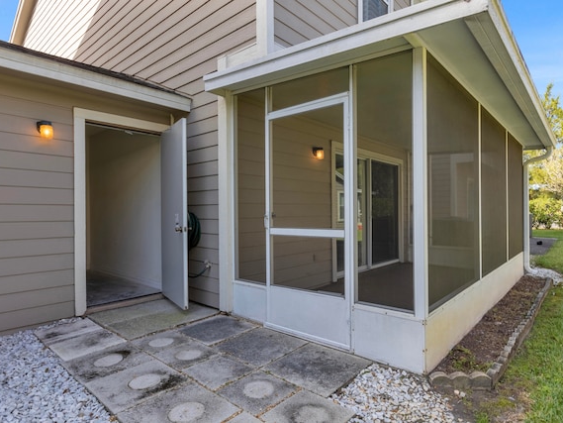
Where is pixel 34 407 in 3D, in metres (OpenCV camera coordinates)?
(-1.49, 1.18, 2.13)

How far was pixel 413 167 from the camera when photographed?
8.40ft

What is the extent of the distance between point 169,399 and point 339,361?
1263mm

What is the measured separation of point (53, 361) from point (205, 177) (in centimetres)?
230

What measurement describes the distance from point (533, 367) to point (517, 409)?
0.74 m

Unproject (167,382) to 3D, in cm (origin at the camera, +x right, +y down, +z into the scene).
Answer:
(-77, 117, 238)

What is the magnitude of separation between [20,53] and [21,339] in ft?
8.30

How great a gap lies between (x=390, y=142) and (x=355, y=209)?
0.83 metres

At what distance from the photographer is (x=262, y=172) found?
11.9 feet

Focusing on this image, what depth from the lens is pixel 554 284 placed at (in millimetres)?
5446

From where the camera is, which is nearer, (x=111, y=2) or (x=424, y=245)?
(x=424, y=245)

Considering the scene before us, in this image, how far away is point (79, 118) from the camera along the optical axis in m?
3.73

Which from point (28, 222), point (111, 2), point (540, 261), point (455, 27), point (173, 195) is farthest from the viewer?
point (540, 261)

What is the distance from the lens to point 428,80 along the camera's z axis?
2577mm

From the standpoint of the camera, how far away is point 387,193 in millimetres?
3562

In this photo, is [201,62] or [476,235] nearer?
[476,235]

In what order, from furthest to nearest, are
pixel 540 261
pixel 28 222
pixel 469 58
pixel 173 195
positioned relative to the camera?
pixel 540 261 → pixel 173 195 → pixel 28 222 → pixel 469 58

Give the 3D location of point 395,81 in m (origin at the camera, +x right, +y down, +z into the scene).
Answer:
(0.90, -1.03, 2.71)

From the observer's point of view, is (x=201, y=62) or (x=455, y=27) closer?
(x=455, y=27)

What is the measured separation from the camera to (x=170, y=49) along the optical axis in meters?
4.90

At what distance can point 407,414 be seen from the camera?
6.62 ft

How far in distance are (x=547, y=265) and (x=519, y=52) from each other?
5920 millimetres

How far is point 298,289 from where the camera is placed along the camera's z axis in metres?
3.26
